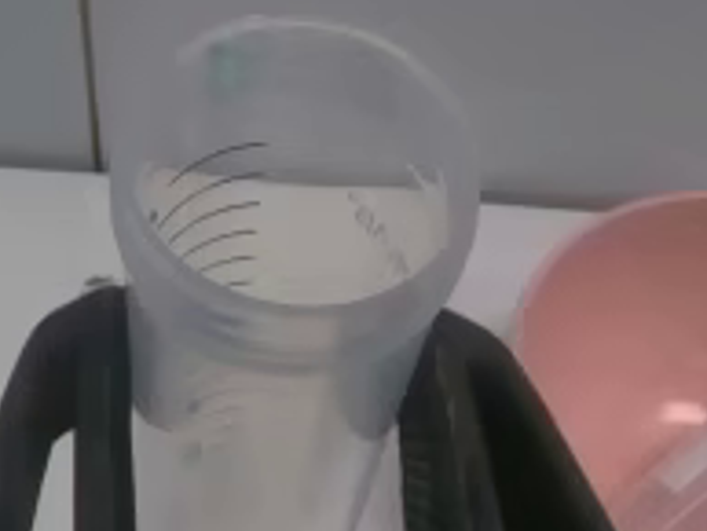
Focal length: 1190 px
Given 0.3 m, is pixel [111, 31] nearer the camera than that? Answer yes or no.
No
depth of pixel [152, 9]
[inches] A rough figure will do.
17 in
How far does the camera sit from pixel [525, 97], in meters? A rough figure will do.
0.45 m
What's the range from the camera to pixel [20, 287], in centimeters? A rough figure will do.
43 cm
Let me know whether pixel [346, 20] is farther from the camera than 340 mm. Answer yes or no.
Yes
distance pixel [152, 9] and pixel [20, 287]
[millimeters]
111 mm
